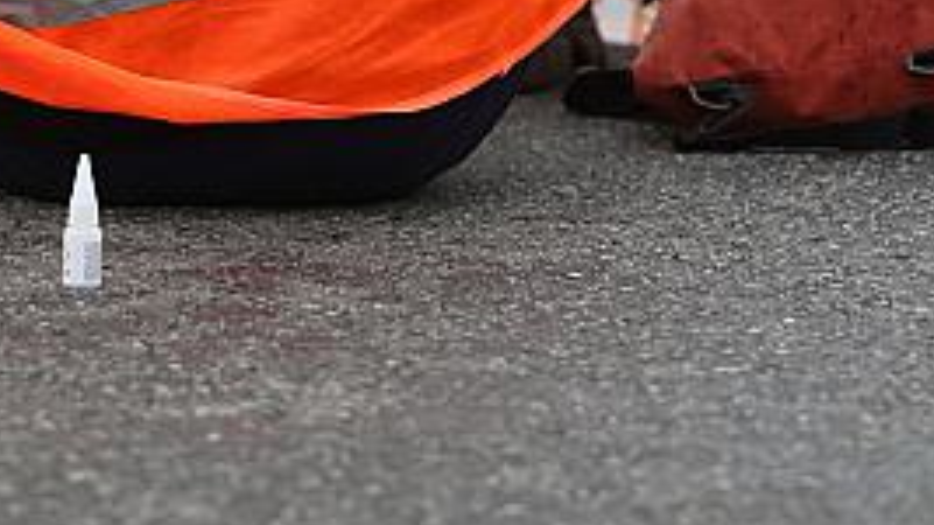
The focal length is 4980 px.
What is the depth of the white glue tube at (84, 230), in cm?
421.9
